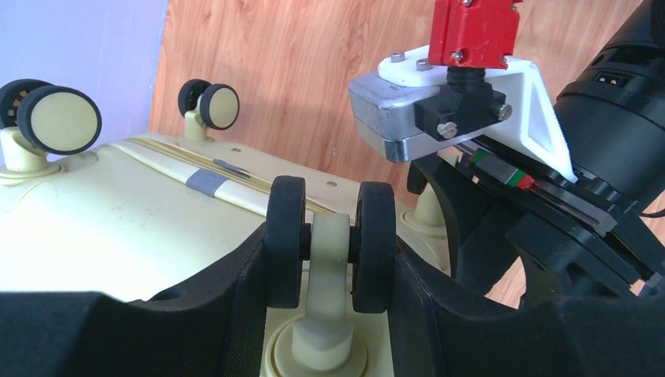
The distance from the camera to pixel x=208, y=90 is 36.8 cm.
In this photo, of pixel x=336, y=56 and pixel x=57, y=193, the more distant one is pixel x=336, y=56.
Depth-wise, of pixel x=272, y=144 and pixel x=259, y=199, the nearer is pixel x=259, y=199.
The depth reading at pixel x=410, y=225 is 25.8 cm.
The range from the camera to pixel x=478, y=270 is 19.5 cm.
